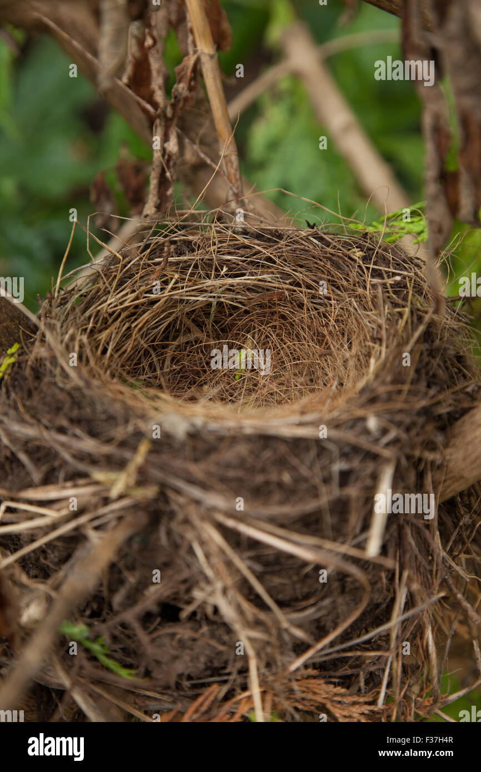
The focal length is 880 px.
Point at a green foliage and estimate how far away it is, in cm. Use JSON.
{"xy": [95, 647], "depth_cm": 25.5}
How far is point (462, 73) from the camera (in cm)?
21.9
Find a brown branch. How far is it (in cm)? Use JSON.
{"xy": [342, 121], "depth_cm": 48.5}
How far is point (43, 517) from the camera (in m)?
0.252
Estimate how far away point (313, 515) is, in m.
0.245
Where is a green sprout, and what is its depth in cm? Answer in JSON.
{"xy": [399, 225], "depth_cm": 32.8}
